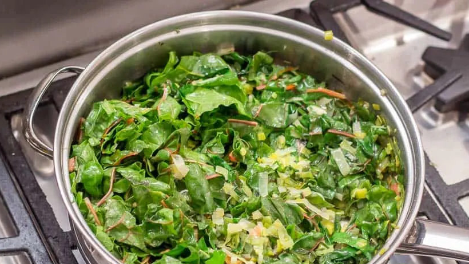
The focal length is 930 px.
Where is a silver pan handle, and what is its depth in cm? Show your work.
Pixel: (34, 106)
Edge pixels: (32, 147), (56, 69)
Apparent size = sqrt((56 - 32)^2 + (147 - 69)^2) = 82 px
Real size ≈ 6.2 cm
Depth = focal length * real size / apparent size = 930 * 6.2 / 82 = 70.3 cm
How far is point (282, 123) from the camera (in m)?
0.769
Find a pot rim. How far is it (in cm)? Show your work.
Pixel: (402, 136)
Edge pixels: (54, 142), (422, 173)
Apparent size = sqrt((422 - 54)^2 + (173 - 142)^2) = 369 px
Real size ≈ 27.9 cm
Depth = focal length * real size / apparent size = 930 * 27.9 / 369 = 70.3 cm
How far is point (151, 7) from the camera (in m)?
0.849
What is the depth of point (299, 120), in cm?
77.9
